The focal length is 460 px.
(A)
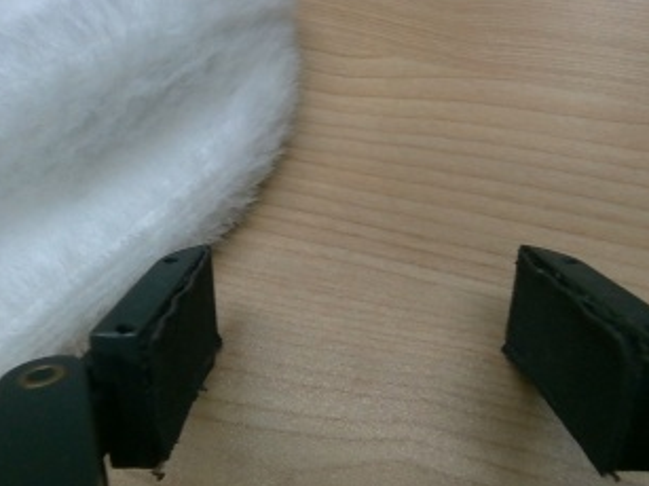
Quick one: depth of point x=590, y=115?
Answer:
14.5cm
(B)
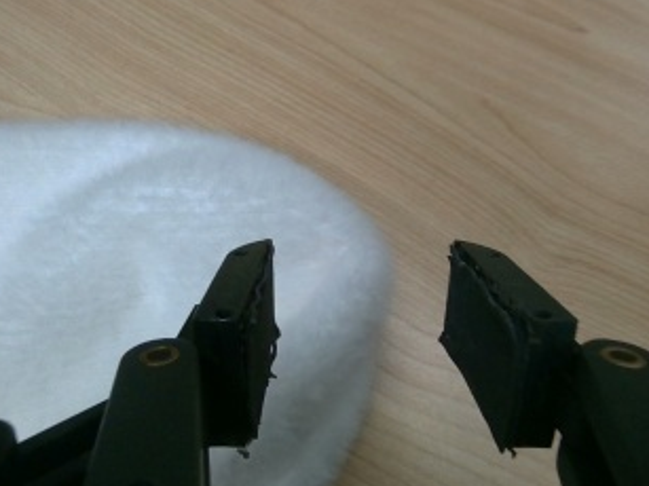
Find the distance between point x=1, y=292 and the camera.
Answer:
14.8cm
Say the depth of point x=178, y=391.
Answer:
6.0cm
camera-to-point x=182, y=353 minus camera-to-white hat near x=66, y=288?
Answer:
-8.0cm
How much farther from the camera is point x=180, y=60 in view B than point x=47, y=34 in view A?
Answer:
9.3cm
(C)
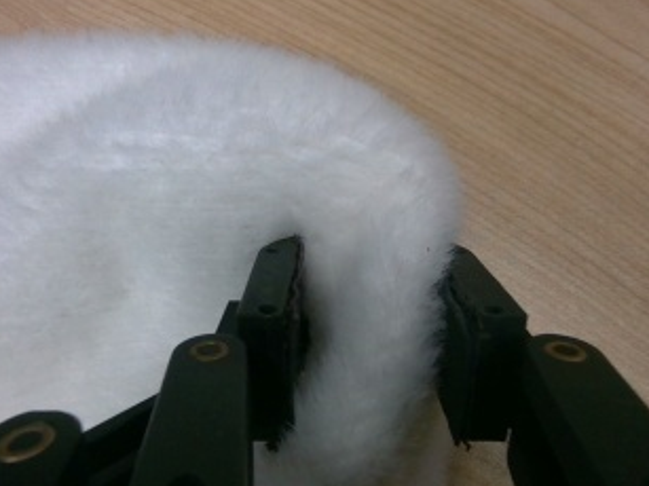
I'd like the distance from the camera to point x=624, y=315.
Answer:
11.3cm
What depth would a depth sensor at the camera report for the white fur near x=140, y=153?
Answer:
9.8cm
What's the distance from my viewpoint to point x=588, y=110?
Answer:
12.1cm
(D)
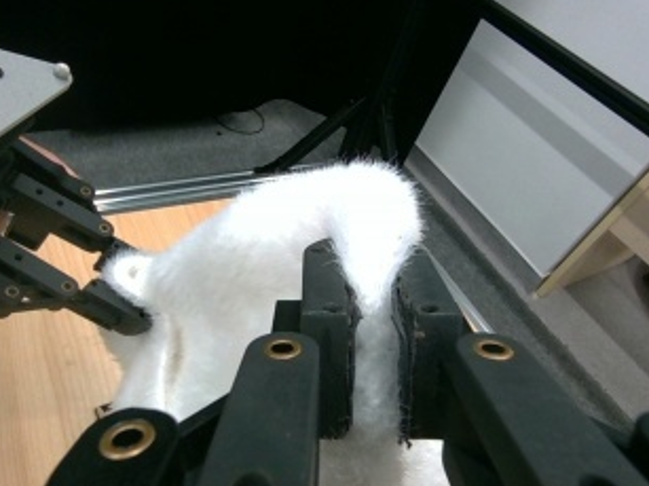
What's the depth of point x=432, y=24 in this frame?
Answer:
129.6cm
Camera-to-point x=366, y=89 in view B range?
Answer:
19.1cm
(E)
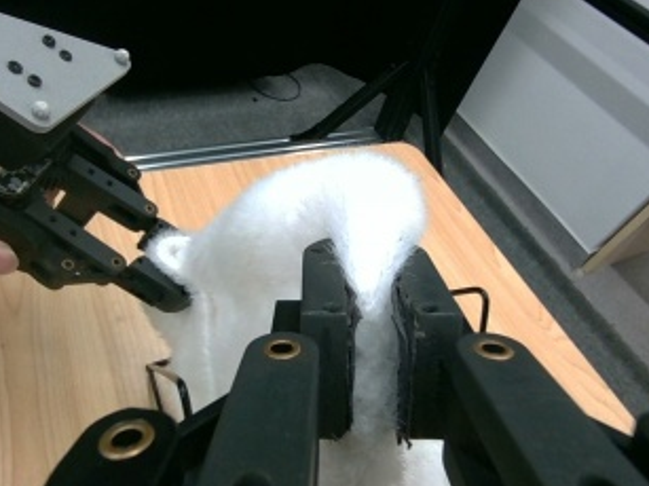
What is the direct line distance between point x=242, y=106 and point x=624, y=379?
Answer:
141.4cm
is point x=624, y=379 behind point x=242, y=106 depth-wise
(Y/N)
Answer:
N
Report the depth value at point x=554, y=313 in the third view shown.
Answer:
11.4cm
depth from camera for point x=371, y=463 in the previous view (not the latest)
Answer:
8.6cm
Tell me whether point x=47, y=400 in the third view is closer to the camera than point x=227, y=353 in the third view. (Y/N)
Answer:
N
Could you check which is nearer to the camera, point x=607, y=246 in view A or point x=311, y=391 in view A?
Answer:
Point x=311, y=391 in view A
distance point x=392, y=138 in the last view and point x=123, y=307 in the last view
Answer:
134.2cm
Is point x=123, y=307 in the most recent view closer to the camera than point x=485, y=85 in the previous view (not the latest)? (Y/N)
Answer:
Y
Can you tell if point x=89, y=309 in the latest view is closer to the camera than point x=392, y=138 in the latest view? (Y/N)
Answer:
Y
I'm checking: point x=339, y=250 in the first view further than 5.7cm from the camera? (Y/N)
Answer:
Y
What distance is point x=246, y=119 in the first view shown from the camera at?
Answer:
12.5cm
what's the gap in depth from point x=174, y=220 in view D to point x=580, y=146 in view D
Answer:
74.6cm
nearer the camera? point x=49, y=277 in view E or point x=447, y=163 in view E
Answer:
Point x=49, y=277 in view E
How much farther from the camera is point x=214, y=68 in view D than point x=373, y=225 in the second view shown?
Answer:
136.1cm
